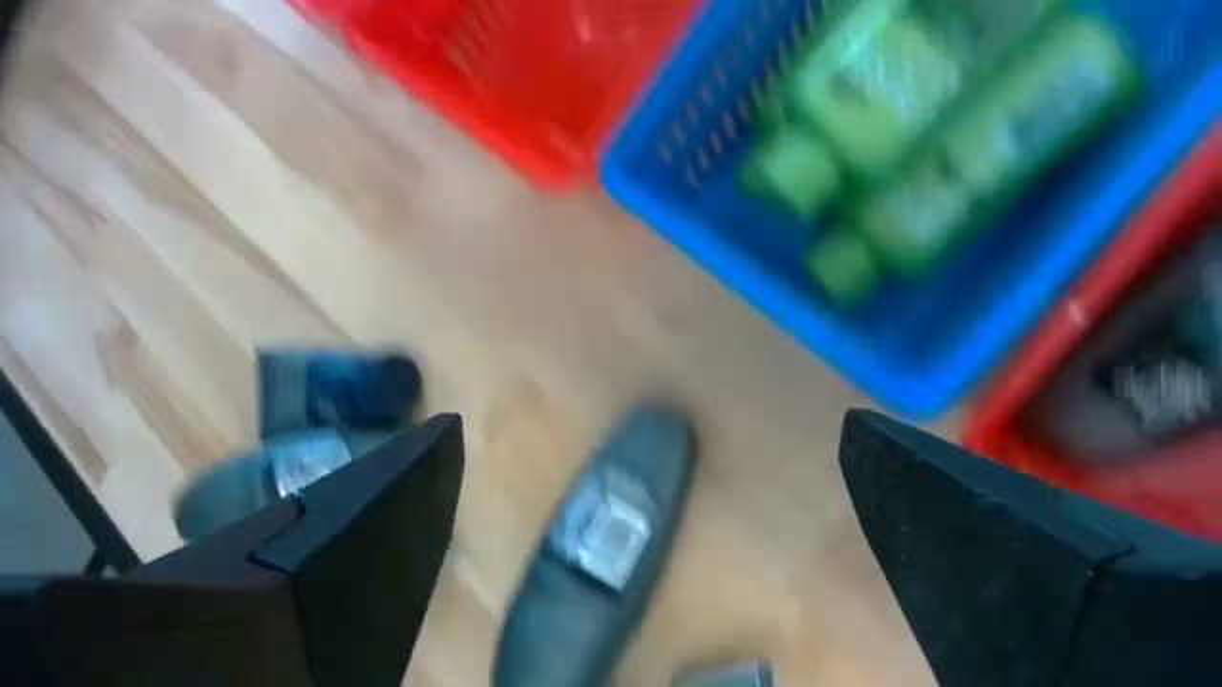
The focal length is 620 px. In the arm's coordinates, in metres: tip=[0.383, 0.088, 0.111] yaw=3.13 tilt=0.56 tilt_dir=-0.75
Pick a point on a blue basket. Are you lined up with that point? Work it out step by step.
Blue basket: pixel (1007, 287)
Going straight down, the gripper lands at: (785, 397)
Gap right in the picture ~ 0.063 m
Gap up in the picture ~ 0.033 m
Picture right, in the arm's axes = (cos(yaw), sin(yaw)) = (cos(3.13), sin(3.13)) = (-1.000, 0.012)
Picture up, in the arm's axes = (-sin(yaw), cos(yaw)) = (-0.012, -1.000)
Move = gap right * picture right + gap up * picture up = 0.063 * (-1.000, 0.012) + 0.033 * (-0.012, -1.000) = (-0.063, -0.032) m
New position = tip + move = (0.383, 0.088) + (-0.063, -0.032) = (0.320, 0.056) m
Distance to move = sqrt((-0.063)**2 + (-0.032)**2) = 0.071 m
Lined up (within 0.02 m)? 0.071 >= 0.02, so no
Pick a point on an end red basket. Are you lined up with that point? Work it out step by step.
End red basket: pixel (1165, 487)
Going straight down, the gripper lands at: (785, 397)
Gap right in the picture ~ 0.107 m
Gap up in the picture ~ -0.023 m
Picture right, in the arm's axes = (cos(yaw), sin(yaw)) = (cos(3.13), sin(3.13)) = (-1.000, 0.012)
Picture up, in the arm's axes = (-sin(yaw), cos(yaw)) = (-0.012, -1.000)
Move = gap right * picture right + gap up * picture up = 0.107 * (-1.000, 0.012) + (-0.023) * (-0.012, -1.000) = (-0.107, 0.024) m
New position = tip + move = (0.383, 0.088) + (-0.107, 0.024) = (0.276, 0.112) m
Distance to move = sqrt((-0.107)**2 + 0.024**2) = 0.110 m
Lined up (within 0.02 m)? 0.110 >= 0.02, so no
